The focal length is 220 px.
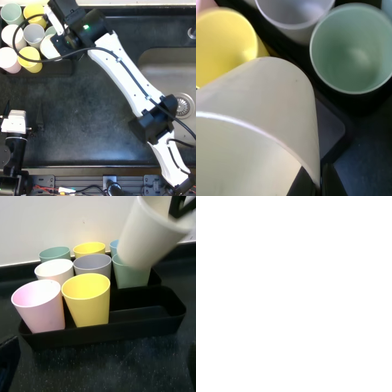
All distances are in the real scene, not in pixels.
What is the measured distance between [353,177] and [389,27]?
17.1 centimetres

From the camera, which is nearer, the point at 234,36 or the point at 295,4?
the point at 234,36

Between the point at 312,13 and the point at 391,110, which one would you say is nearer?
the point at 391,110

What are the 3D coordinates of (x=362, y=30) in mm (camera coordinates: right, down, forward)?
(67, -66, 207)

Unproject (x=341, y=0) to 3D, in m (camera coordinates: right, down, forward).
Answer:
(0.062, -0.126, 0.275)

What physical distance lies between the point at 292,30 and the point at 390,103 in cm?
14.0

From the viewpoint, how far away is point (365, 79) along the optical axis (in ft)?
0.806

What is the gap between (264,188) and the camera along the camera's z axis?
11.8 centimetres

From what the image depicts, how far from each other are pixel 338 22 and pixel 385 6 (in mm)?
61

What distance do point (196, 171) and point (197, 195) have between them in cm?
1.1

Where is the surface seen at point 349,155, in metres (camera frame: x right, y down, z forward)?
(0.067, 0.068, 0.253)

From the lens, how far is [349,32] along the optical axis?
21.3 centimetres

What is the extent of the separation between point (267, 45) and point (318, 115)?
0.357ft

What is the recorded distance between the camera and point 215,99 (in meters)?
0.076

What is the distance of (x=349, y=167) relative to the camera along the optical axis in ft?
0.828

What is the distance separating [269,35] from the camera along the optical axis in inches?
11.11

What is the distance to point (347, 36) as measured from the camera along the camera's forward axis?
22.0 cm

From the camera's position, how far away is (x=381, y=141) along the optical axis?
0.247 m

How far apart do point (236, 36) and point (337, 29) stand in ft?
0.331

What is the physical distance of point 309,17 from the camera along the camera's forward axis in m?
0.273

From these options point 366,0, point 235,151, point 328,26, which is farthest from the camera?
point 366,0

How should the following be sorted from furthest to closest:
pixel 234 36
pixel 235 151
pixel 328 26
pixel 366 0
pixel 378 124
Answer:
1. pixel 366 0
2. pixel 378 124
3. pixel 234 36
4. pixel 328 26
5. pixel 235 151

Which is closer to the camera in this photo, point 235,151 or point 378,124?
point 235,151
